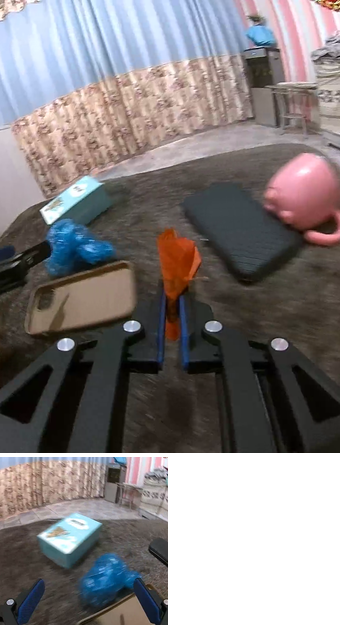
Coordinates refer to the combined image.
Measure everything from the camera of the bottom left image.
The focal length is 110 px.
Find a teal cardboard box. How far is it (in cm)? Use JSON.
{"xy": [70, 538], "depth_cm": 18.0}
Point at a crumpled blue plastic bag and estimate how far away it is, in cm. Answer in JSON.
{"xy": [106, 578], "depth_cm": 12.0}
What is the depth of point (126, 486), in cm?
201.6
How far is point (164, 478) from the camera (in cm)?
122.0
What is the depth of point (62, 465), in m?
1.698
